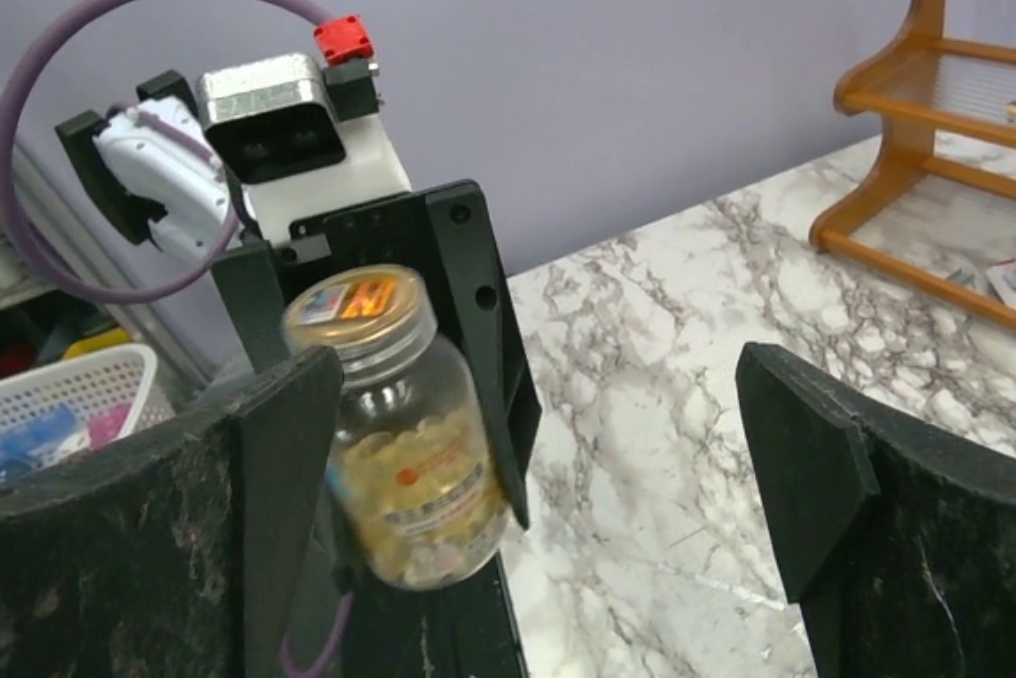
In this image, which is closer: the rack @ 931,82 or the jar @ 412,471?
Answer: jar
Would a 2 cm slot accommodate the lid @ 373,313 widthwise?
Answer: no
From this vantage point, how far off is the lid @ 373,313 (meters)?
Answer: 0.185
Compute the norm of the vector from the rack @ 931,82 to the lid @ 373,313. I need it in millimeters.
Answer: 610
